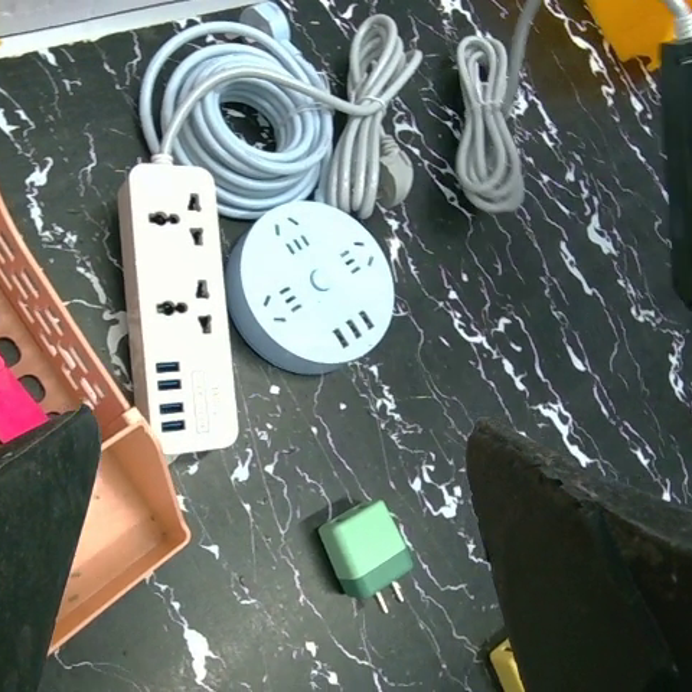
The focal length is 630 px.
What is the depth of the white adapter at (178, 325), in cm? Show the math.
Real size ≈ 15.8 cm
Opposite edges: (163, 163), (190, 451)
Size in pixels = √((190 − 163)² + (451 − 163)²) = 289 px
Distance from the camera = focal length × real size / size in pixels = 630 × 15.8 / 289 = 34.4 cm
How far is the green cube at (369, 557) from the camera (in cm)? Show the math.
Real size ≈ 4.7 cm
Opposite edges: (347, 512), (384, 586)
Size in pixels = √((384 − 347)² + (586 − 512)²) = 83 px
Distance from the camera = focal length × real size / size in pixels = 630 × 4.7 / 83 = 35.7 cm
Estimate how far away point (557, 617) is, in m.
0.10
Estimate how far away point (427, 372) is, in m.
0.45
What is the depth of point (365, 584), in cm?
35.8
